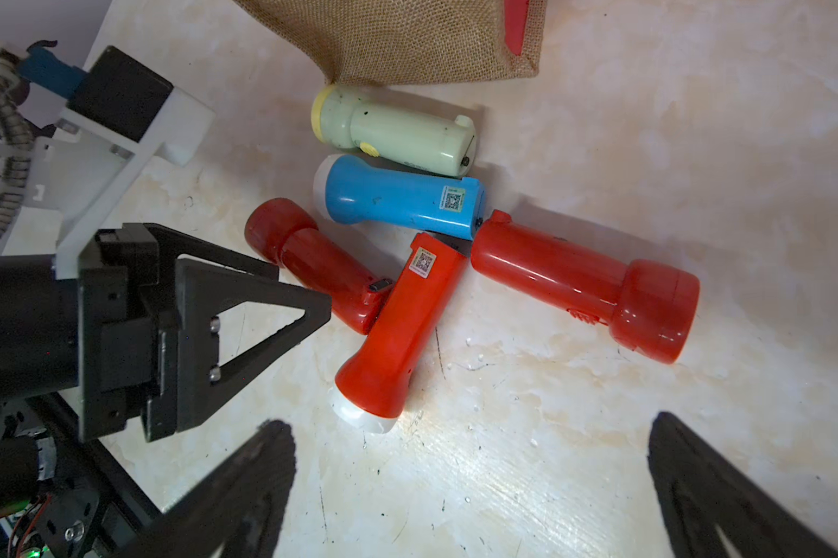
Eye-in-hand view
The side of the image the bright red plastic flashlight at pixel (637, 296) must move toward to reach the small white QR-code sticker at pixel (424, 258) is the left.
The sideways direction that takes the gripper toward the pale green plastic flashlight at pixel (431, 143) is left.
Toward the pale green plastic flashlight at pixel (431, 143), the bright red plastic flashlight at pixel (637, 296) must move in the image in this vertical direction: up.
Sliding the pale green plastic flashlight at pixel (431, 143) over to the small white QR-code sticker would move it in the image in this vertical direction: down.
